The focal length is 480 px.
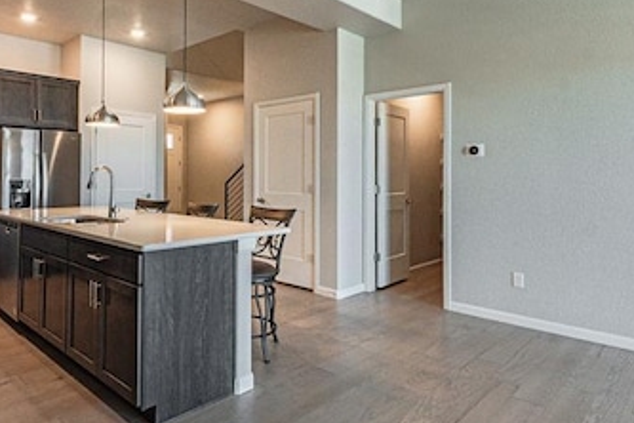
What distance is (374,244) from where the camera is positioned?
5.27 metres

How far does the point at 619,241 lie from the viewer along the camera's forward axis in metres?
3.91

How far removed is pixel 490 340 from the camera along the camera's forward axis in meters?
3.92

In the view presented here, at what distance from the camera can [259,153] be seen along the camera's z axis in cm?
539

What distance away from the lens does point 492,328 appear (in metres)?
4.21

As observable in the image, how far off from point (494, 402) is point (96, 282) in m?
2.21

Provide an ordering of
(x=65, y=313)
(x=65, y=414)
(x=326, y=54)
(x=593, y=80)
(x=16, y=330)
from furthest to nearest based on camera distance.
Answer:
(x=326, y=54) → (x=593, y=80) → (x=16, y=330) → (x=65, y=313) → (x=65, y=414)

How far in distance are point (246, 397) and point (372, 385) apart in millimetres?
741

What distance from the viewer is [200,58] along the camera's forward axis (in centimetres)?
688

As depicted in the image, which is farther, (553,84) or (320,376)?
(553,84)

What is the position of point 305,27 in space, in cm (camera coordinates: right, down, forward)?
(-16, -192, 494)

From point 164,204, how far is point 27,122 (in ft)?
7.09

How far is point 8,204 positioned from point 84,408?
3344mm

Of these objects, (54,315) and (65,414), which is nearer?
(65,414)

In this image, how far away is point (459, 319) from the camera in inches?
174

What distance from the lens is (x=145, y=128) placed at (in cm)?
610

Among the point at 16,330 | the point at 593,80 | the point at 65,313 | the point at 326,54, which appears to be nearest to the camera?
the point at 65,313

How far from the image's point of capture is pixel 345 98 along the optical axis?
4853 millimetres

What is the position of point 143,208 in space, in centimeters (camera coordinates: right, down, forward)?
(-168, -3, 437)

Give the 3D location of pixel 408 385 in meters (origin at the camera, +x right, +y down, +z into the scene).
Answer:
(0.47, 0.98, 2.98)

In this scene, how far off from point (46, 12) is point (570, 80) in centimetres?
483

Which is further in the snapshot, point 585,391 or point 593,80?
point 593,80

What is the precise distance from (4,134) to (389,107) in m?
4.23
